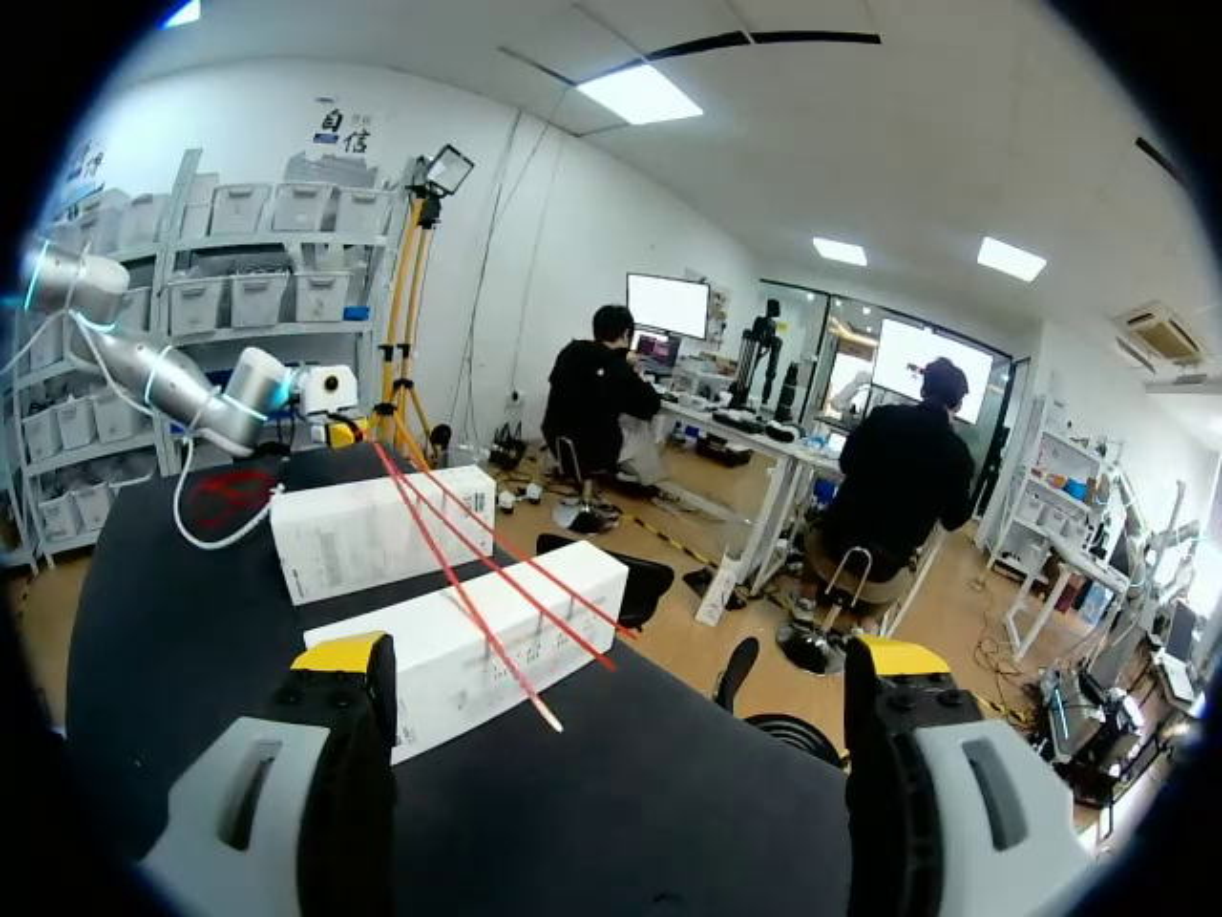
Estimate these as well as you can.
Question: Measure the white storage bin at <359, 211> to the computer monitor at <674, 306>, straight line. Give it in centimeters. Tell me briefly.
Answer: 190.2 centimeters or so.

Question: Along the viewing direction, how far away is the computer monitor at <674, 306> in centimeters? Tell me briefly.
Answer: Close to 237.4 centimeters.

